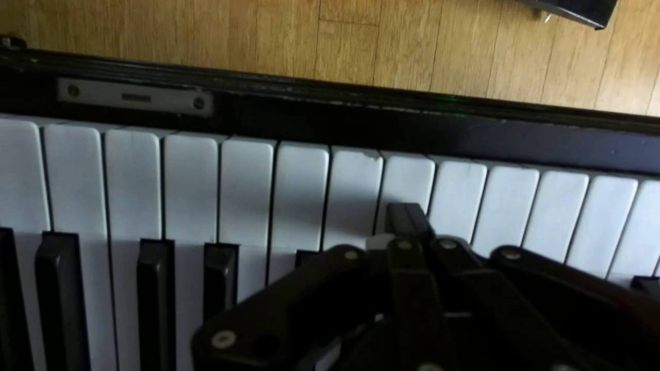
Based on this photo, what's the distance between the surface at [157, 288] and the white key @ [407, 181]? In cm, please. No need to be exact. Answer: 12
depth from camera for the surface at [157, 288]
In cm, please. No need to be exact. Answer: 16
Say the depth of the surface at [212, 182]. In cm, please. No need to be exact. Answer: 16
